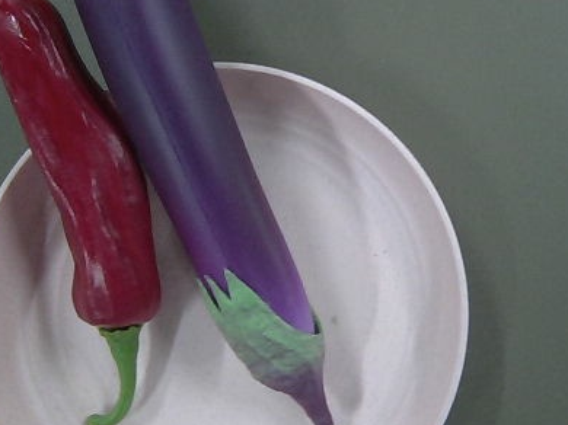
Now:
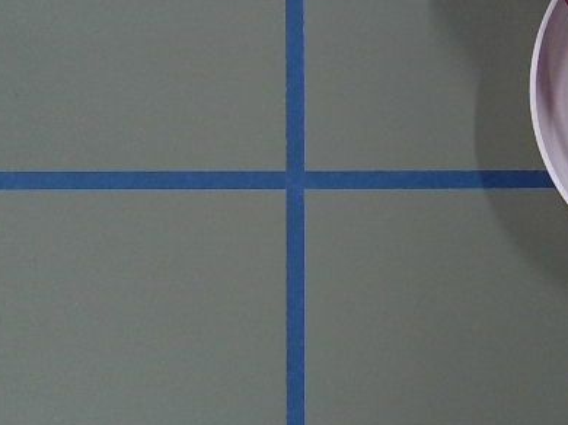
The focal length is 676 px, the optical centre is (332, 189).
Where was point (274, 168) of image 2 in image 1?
out of view
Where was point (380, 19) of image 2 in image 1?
out of view
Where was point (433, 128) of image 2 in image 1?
out of view
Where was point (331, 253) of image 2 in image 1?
out of view
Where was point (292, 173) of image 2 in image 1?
out of view
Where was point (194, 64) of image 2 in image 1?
out of view
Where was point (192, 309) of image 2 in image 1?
out of view
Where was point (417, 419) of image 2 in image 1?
out of view
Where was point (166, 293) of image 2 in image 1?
out of view
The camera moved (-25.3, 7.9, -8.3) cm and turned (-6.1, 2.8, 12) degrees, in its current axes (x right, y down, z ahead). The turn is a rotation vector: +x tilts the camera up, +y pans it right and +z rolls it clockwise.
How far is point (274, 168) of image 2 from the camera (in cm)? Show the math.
Same point in image 1: out of view, so can't triangulate
Depth ≈ 37.7 cm
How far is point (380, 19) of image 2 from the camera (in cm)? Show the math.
Same point in image 1: out of view, so can't triangulate
Depth ≈ 38.1 cm
